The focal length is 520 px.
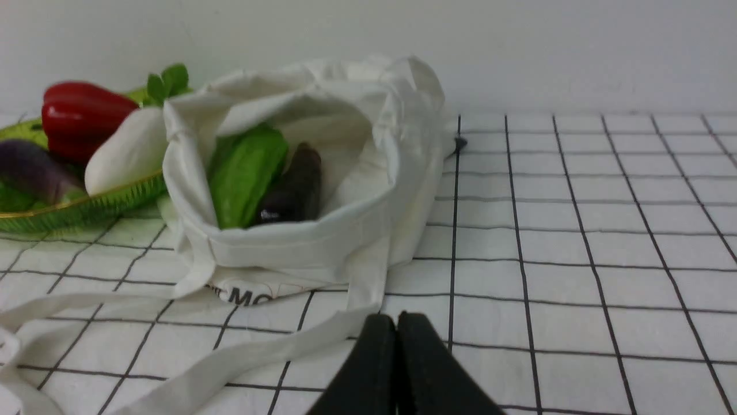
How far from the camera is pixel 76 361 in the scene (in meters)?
0.294

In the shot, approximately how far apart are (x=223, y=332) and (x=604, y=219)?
0.910ft

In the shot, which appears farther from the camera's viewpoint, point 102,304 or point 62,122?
point 62,122

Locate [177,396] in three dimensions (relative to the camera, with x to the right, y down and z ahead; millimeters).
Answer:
(-98, 93, 268)

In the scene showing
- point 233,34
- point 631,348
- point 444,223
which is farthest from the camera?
point 233,34

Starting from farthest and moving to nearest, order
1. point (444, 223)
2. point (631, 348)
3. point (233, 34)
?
1. point (233, 34)
2. point (444, 223)
3. point (631, 348)

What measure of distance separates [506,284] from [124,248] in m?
0.264

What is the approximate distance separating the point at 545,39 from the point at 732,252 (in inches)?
9.95

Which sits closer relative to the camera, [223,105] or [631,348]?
[631,348]

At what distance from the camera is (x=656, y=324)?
1.001 ft

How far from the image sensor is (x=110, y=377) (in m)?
0.285

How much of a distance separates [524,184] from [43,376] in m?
0.352

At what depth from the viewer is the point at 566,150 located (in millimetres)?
465

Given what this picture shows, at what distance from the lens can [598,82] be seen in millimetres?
521

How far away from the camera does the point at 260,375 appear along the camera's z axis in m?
0.286

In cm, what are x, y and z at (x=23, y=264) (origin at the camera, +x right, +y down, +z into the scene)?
(-23.4, 3.4, 35.6)

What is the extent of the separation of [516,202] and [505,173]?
0.042 meters

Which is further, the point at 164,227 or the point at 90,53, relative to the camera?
the point at 90,53

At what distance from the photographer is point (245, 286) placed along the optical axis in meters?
0.332

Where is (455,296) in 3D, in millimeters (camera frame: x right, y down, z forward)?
(55, 52, 325)

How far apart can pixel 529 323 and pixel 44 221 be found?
346 millimetres

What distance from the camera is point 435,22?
50.0 centimetres

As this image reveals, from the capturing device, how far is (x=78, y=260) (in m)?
0.360
